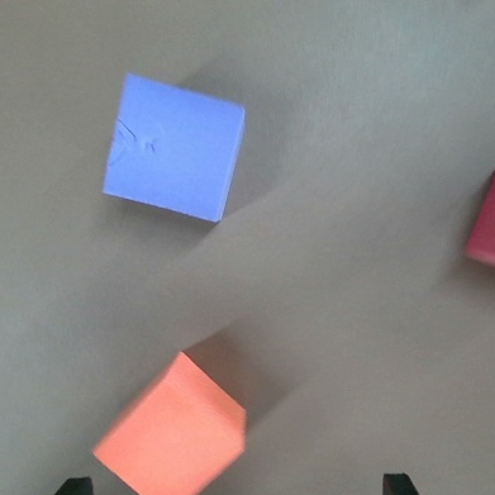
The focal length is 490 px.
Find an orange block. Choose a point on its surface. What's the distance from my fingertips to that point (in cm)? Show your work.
Where the fingertips would meet: at (238, 484), depth ≈ 16.4 cm
Orange block: at (171, 436), depth ≈ 27.6 cm
Ahead = object depth - fingertip depth = 27.6 - 16.4 = 11.2 cm
Right of the fingertips ≈ -4.5 cm
Down from the fingertips ≈ 1.4 cm
Straight-line distance = √(ahead² + right² + down²) = √(11.2² + (-4.5)² + 1.4²) = 12.2 cm
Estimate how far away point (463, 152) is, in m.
0.310
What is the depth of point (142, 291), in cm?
31.9
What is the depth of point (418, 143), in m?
0.308
